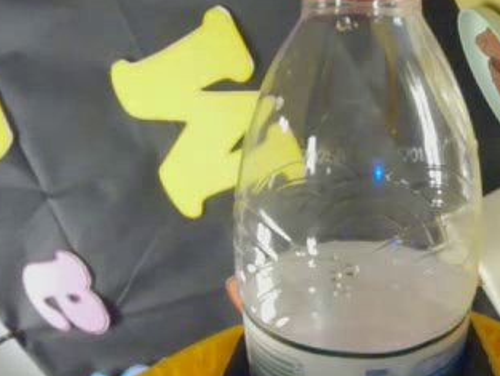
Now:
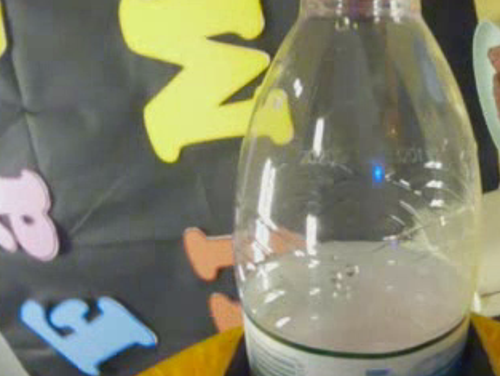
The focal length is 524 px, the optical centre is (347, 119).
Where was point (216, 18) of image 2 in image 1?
[206, 68]
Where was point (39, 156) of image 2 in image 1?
[69, 235]
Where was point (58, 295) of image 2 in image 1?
[120, 363]
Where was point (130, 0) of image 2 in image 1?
[119, 68]
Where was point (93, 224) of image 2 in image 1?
[137, 292]
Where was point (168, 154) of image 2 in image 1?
[191, 210]
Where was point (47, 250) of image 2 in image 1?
[98, 323]
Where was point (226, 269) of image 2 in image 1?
hidden
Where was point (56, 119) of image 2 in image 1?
[77, 197]
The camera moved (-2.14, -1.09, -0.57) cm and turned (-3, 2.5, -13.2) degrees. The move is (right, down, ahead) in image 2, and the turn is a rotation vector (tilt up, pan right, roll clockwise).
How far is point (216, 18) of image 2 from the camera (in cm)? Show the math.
Same point in image 1: (206, 68)
Lens distortion: too large to triangulate
Depth ≈ 90.8 cm
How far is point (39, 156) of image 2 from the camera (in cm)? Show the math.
Same point in image 1: (69, 235)
Lens distortion: too large to triangulate
Depth ≈ 101.2 cm
